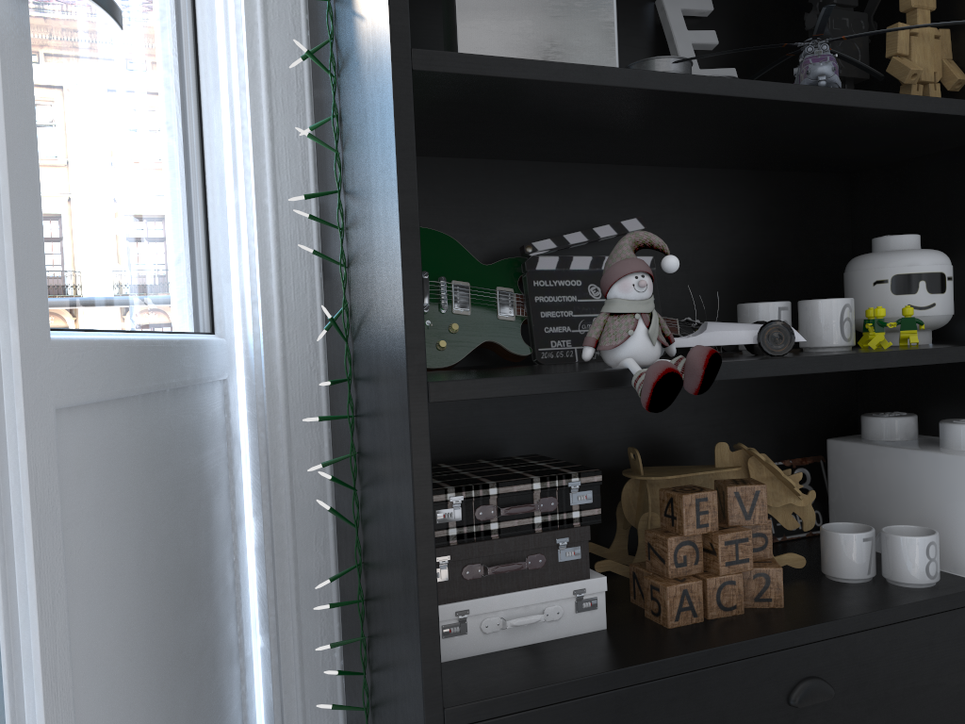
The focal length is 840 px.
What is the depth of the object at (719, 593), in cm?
100.7
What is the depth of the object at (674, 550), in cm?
100.8
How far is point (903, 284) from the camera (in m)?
1.127
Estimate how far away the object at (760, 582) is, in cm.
103.2
